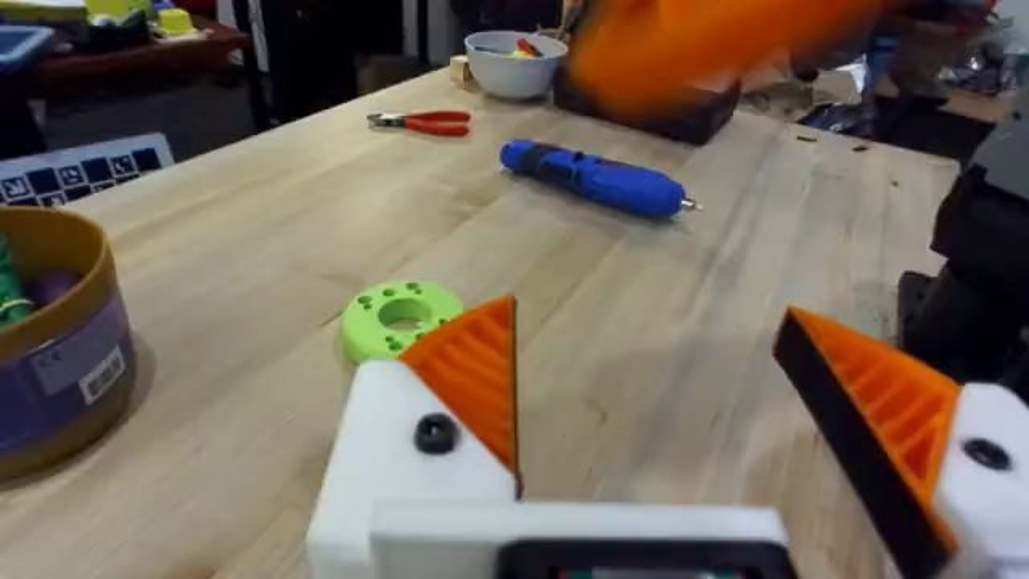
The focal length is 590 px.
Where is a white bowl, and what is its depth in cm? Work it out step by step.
Position in the image: (512, 78)
Opposite edges: (470, 65), (558, 65)
Span in pixels = 558 - 470 = 88 px
Physical span ≈ 12.7 cm
Distance from the camera = focal length · physical span / span in pixels = 590 · 12.7 / 88 = 85.1 cm
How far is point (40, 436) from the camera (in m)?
0.302
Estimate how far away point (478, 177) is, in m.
0.657
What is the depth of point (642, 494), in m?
0.336
